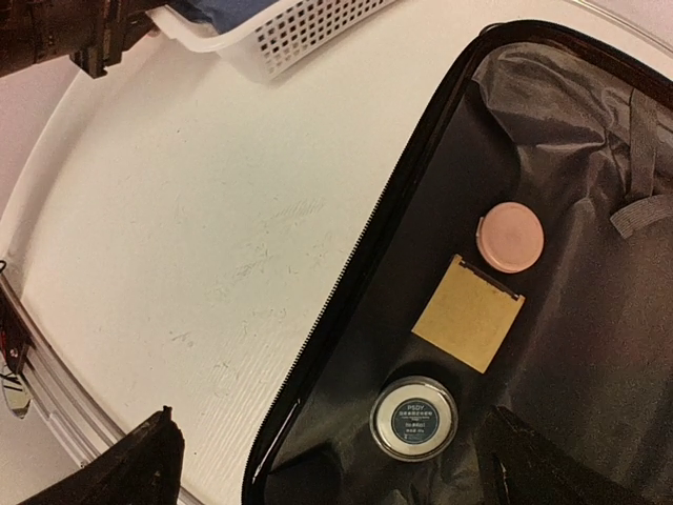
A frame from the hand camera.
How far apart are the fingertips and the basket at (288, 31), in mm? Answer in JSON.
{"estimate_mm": 324}
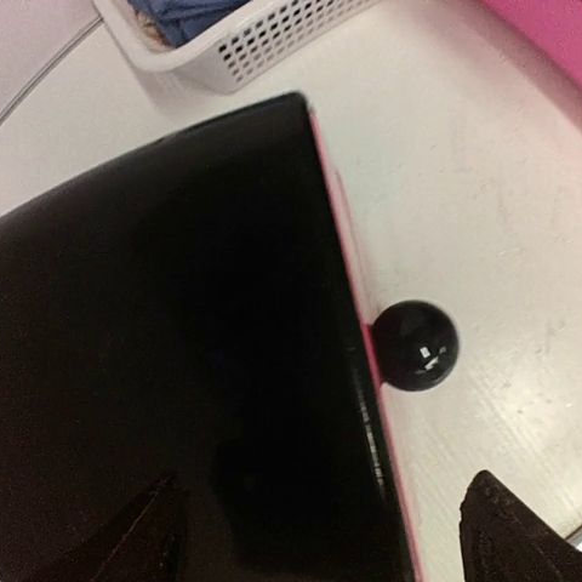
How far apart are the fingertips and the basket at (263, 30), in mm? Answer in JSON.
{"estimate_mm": 301}
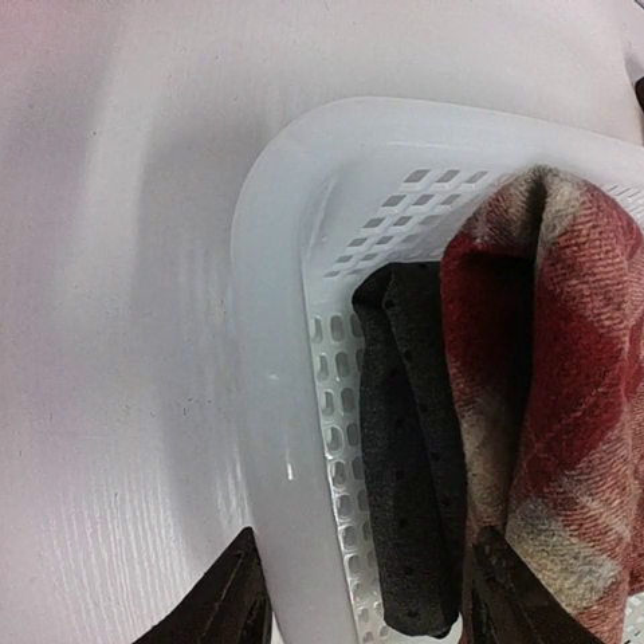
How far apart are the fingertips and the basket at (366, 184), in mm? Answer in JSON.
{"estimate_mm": 86}
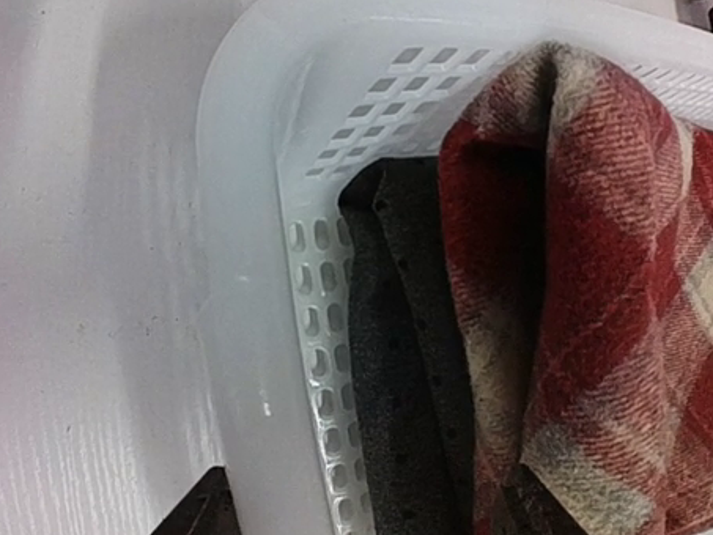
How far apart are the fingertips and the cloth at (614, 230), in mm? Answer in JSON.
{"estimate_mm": 79}
